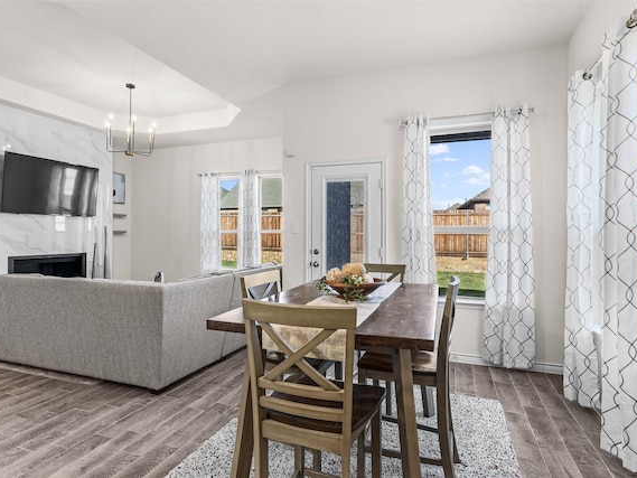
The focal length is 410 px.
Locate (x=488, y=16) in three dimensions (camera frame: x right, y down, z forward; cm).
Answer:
(127, -166, 307)

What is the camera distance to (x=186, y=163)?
697 cm

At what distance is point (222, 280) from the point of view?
3.50m

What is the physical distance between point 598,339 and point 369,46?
282 centimetres

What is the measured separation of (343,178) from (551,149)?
1852 mm

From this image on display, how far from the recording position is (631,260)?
80.6 inches

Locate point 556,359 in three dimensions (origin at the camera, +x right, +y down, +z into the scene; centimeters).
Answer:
(202, 103, 351)

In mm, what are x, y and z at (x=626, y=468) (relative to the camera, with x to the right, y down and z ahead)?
(1497, 1118, 2017)

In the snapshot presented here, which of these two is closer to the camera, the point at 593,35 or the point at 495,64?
the point at 593,35

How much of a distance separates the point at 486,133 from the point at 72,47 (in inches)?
157

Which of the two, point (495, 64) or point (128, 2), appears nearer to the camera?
point (128, 2)

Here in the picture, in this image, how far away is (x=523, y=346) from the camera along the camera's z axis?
3.51 metres

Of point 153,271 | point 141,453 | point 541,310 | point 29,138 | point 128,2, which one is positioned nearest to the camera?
point 141,453

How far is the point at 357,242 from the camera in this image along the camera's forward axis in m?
4.13

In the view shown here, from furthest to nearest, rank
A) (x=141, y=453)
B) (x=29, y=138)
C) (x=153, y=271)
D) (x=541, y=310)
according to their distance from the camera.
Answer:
(x=153, y=271) > (x=29, y=138) > (x=541, y=310) > (x=141, y=453)

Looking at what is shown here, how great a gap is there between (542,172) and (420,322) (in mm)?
2568

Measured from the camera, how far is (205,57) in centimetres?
367

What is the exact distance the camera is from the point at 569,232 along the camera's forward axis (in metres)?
3.11

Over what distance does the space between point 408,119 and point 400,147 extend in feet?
0.88

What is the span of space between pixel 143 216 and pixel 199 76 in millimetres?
3891

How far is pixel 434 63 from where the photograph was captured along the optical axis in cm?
385

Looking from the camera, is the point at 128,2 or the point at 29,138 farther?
the point at 29,138

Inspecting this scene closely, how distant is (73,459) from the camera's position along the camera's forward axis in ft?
6.82
